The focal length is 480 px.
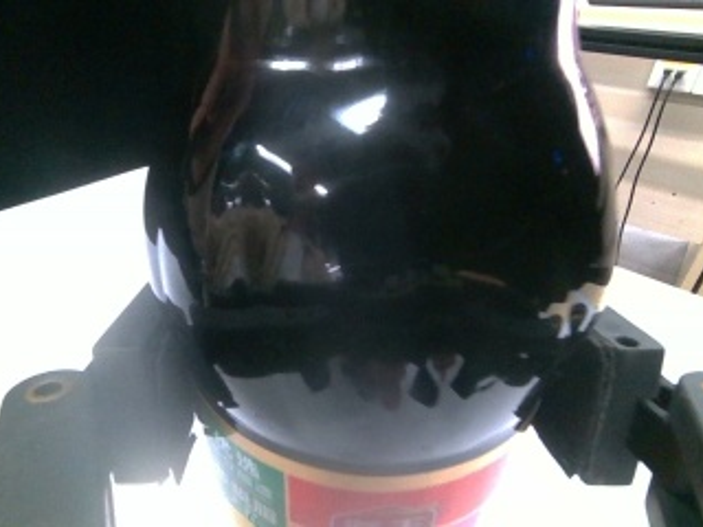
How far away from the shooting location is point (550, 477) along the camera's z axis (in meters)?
0.208

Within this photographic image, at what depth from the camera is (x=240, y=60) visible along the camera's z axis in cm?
5.4

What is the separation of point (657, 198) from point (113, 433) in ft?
4.810

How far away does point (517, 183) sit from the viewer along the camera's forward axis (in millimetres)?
55

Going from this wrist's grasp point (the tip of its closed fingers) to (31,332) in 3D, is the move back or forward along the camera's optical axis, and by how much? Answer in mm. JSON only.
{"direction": "forward", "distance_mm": 151}

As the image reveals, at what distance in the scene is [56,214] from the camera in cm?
38.7

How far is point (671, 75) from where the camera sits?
1119 millimetres

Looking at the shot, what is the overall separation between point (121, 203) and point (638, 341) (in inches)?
16.47

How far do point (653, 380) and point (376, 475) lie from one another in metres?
0.044

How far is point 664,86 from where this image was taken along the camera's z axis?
1.133 meters

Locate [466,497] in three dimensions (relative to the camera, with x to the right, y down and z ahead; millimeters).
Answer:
(18, 38, 79)

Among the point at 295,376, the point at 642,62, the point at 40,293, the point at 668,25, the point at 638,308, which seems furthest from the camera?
the point at 642,62

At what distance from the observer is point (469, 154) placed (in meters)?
0.054

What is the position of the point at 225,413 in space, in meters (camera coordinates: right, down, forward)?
(-0.019, 0.023, 0.071)

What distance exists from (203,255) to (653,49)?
103.5 centimetres

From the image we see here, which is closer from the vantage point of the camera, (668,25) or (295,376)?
(295,376)

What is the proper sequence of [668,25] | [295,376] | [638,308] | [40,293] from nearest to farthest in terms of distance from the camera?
[295,376] → [40,293] → [638,308] → [668,25]

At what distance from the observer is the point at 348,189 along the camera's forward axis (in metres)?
0.053

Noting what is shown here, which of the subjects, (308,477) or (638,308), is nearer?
(308,477)

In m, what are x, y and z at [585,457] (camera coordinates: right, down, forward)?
(0.038, 0.032, 0.081)

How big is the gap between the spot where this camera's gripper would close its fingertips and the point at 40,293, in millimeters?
272

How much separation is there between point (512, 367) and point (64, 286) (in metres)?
0.318

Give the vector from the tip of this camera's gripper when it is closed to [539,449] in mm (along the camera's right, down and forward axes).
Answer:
(84, 76, 107)

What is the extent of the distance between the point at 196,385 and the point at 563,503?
0.183 metres

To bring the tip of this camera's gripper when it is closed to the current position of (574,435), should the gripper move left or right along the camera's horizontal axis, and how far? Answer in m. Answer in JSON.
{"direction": "right", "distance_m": 0.038}

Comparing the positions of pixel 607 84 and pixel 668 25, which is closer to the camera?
pixel 668 25

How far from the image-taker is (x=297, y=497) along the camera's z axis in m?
0.073
